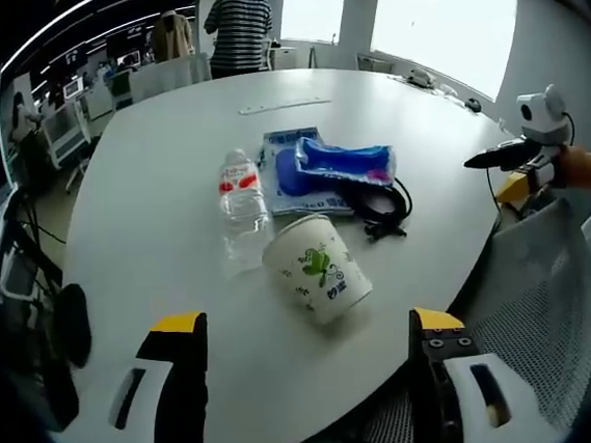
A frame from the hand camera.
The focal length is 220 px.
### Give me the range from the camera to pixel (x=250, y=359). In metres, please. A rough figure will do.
~0.16 metres

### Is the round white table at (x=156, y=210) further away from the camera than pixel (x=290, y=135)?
No

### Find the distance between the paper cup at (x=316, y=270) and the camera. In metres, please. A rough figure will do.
~0.16 metres

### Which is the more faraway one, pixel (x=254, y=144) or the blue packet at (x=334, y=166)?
Pixel (x=254, y=144)

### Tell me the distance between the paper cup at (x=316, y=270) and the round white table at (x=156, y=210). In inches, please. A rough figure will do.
~10 inches

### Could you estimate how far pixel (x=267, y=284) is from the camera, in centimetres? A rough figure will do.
~21 centimetres

